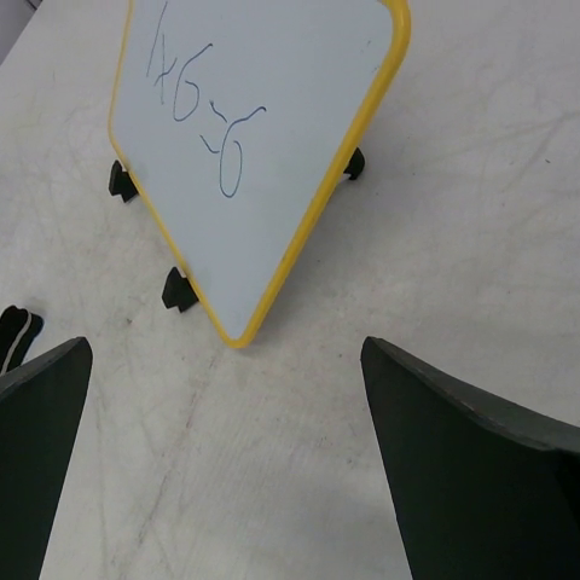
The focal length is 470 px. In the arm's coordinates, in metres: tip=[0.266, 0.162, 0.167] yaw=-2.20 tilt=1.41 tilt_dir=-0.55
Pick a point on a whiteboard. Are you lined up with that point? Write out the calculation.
Whiteboard: pixel (247, 99)
Going straight down, the gripper lands at: (349, 443)
Error right in the image ~ -0.008 m
Error up in the image ~ 0.175 m
Image right, in the arm's axes = (cos(yaw), sin(yaw)) = (cos(-2.20), sin(-2.20)) = (-0.589, -0.808)
Image up, in the arm's axes = (-sin(yaw), cos(yaw)) = (0.808, -0.589)
Move = error right * image right + error up * image up = -0.008 * (-0.589, -0.808) + 0.175 * (0.808, -0.589) = (0.146, -0.097) m
New position = tip + move = (0.266, 0.162) + (0.146, -0.097) = (0.412, 0.065) m
Distance to move = sqrt(0.146**2 + (-0.097)**2) = 0.175 m
Lined up (within 0.02 m)? 0.175 >= 0.02, so no
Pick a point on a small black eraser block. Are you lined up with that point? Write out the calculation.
Small black eraser block: pixel (18, 326)
Going straight down, the gripper lands at: (349, 443)
Error right in the image ~ -0.278 m
Error up in the image ~ 0.125 m
Image right, in the arm's axes = (cos(yaw), sin(yaw)) = (cos(-2.20), sin(-2.20)) = (-0.589, -0.808)
Image up, in the arm's axes = (-sin(yaw), cos(yaw)) = (0.808, -0.589)
Move = error right * image right + error up * image up = -0.278 * (-0.589, -0.808) + 0.125 * (0.808, -0.589) = (0.265, 0.151) m
New position = tip + move = (0.266, 0.162) + (0.265, 0.151) = (0.531, 0.313) m
Distance to move = sqrt(0.265**2 + 0.151**2) = 0.305 m
Lined up (within 0.02 m)? 0.305 >= 0.02, so no
